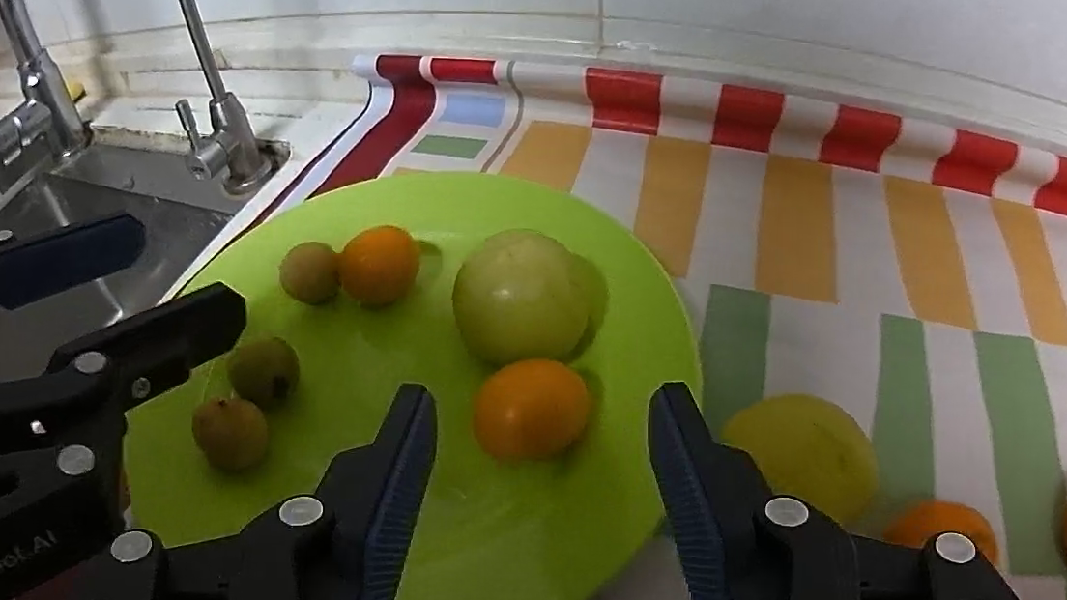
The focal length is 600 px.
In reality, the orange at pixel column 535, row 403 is 36 millimeters wide.
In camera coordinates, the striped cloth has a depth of 212 millimeters.
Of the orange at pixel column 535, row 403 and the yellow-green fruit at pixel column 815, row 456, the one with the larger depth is the orange.
